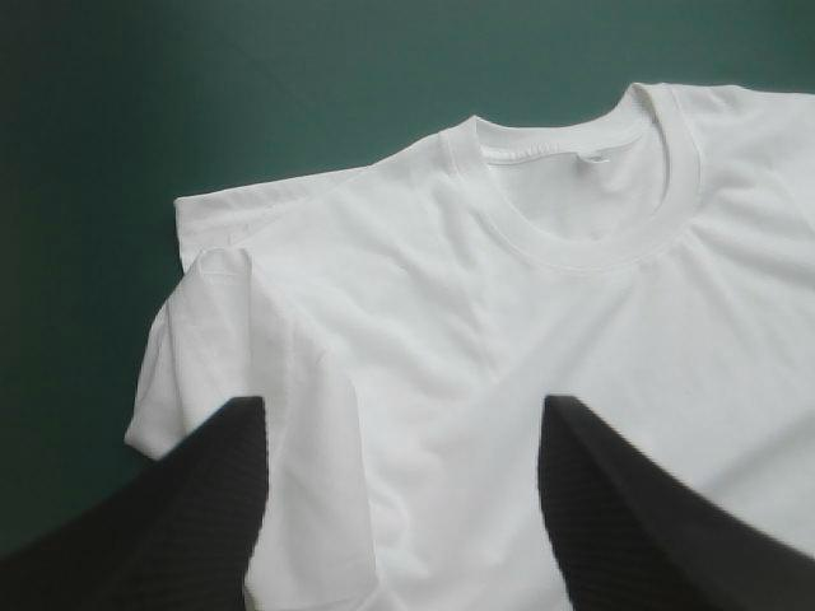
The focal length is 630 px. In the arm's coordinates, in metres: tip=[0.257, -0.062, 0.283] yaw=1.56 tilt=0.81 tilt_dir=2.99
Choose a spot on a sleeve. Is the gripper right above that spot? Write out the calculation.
Sleeve: pixel (231, 336)
Spot straight below the gripper: (345, 520)
Gap right in the image ~ -0.064 m
Gap up in the image ~ 0.094 m
Image right, in the arm's axes = (cos(yaw), sin(yaw)) = (cos(1.56), sin(1.56)) = (0.011, 1.000)
Image up, in the arm's axes = (-sin(yaw), cos(yaw)) = (-1.000, 0.011)
Move = gap right * image right + gap up * image up = -0.064 * (0.011, 1.000) + 0.094 * (-1.000, 0.011) = (-0.095, -0.063) m
Target = tip + move = (0.257, -0.062) + (-0.095, -0.063) = (0.162, -0.125) m
Distance to move = sqrt((-0.095)**2 + (-0.063)**2) = 0.114 m
Lined up (within 0.02 m)? 0.114 >= 0.02, so no
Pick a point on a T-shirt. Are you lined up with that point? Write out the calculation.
T-shirt: pixel (615, 260)
Spot straight below the gripper: (345, 520)
Gap right in the image ~ 0.169 m
Gap up in the image ~ 0.153 m
Image right, in the arm's axes = (cos(yaw), sin(yaw)) = (cos(1.56), sin(1.56)) = (0.011, 1.000)
Image up, in the arm's axes = (-sin(yaw), cos(yaw)) = (-1.000, 0.011)
Move = gap right * image right + gap up * image up = 0.169 * (0.011, 1.000) + 0.153 * (-1.000, 0.011) = (-0.151, 0.171) m
Target = tip + move = (0.257, -0.062) + (-0.151, 0.171) = (0.106, 0.109) m
Distance to move = sqrt((-0.151)**2 + 0.171**2) = 0.228 m
Lined up (within 0.02 m)? 0.228 >= 0.02, so no
